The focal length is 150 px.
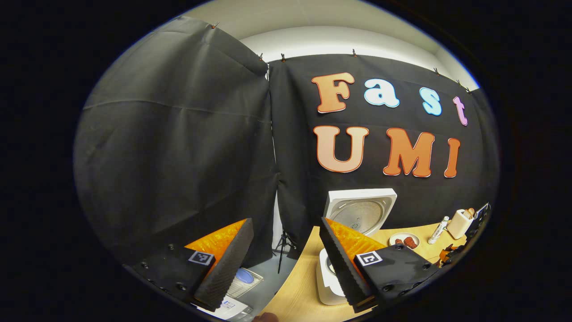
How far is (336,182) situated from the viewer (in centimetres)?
87.1

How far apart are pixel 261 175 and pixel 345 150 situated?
55.2 cm

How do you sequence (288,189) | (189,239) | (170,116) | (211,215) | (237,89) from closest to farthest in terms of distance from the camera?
(170,116), (189,239), (211,215), (237,89), (288,189)

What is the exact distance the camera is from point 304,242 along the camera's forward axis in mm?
1132

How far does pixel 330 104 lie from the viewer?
802mm

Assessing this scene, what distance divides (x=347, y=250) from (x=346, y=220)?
15.22 inches

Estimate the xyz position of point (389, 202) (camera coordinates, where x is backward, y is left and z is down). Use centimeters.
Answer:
(-35.8, -33.8, 14.7)

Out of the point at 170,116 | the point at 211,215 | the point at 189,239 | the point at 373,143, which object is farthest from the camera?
the point at 373,143

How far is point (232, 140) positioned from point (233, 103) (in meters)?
0.211

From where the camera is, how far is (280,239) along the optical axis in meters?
1.201

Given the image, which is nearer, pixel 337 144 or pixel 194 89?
pixel 194 89

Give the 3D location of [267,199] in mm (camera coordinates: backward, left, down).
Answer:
(-969, 126, 297)

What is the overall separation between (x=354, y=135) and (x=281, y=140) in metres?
0.483

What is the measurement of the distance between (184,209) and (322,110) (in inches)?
36.30

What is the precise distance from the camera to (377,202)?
0.367 meters

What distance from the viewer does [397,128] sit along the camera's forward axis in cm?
64.0

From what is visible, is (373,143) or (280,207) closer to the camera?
(373,143)

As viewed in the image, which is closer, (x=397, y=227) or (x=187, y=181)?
(x=187, y=181)

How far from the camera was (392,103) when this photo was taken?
2.062 feet

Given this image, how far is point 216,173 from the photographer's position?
52.6 cm

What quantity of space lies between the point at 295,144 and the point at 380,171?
594 mm

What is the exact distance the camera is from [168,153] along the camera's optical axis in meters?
0.320

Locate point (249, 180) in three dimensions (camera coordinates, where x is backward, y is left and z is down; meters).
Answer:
(-0.777, 0.203, 0.114)
